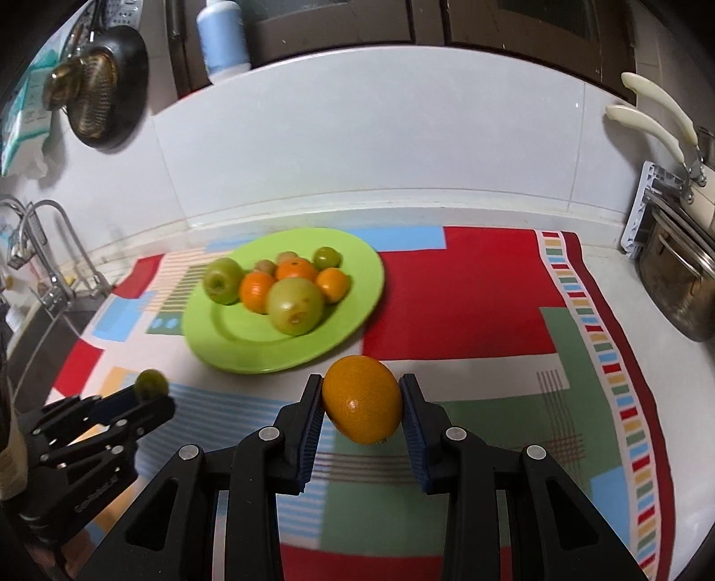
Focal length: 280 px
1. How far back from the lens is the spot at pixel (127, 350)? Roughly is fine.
0.25m.
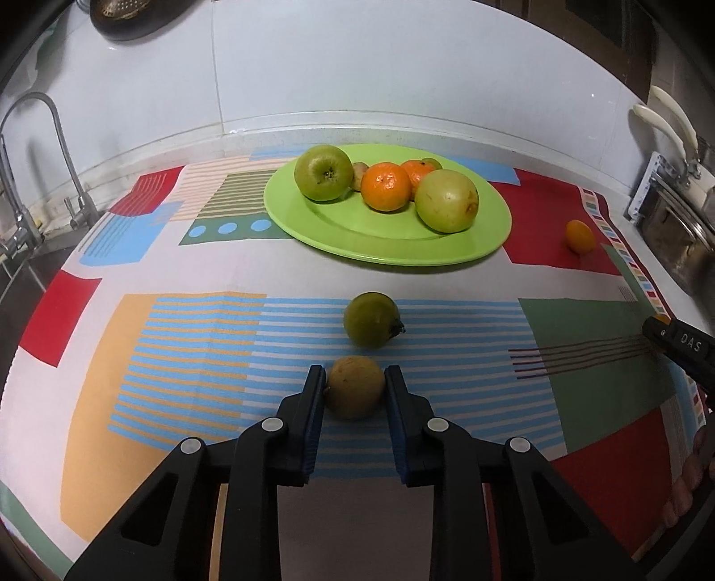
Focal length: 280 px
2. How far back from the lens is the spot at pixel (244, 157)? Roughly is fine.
0.29m.
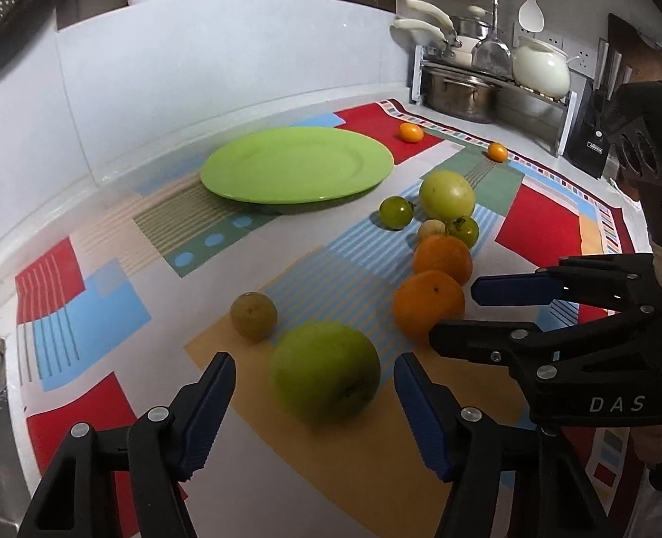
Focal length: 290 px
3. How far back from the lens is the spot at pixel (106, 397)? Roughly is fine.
0.13m.
